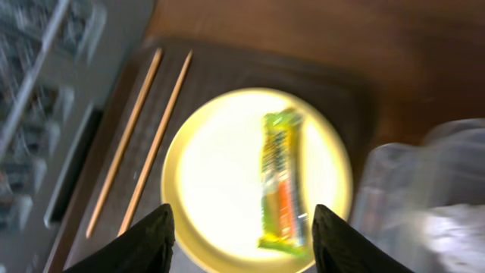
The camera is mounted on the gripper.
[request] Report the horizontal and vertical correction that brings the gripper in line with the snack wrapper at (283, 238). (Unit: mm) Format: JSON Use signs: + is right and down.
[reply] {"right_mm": 41, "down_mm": 114}
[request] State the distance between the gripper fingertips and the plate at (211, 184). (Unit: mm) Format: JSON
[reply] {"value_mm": 175}
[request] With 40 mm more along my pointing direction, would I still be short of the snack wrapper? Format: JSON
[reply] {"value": true}
